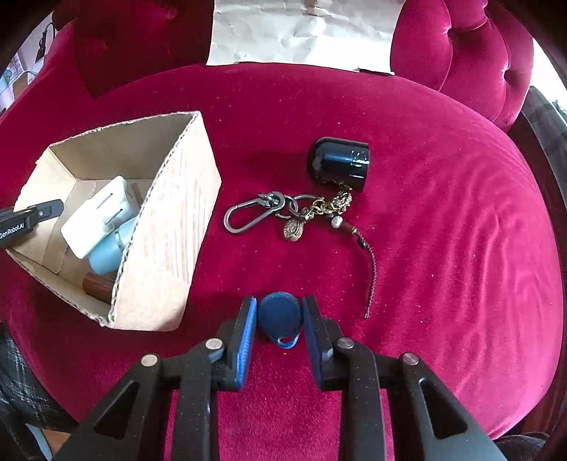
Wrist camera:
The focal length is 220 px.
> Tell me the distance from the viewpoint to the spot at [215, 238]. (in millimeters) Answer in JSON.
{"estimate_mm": 144}
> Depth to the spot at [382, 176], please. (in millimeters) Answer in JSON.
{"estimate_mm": 165}
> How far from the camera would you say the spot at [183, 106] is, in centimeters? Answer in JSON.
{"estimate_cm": 20}
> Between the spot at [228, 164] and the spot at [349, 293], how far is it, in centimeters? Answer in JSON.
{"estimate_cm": 13}
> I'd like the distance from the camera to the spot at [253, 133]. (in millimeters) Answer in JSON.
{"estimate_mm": 180}
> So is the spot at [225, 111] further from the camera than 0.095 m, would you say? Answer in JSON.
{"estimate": true}
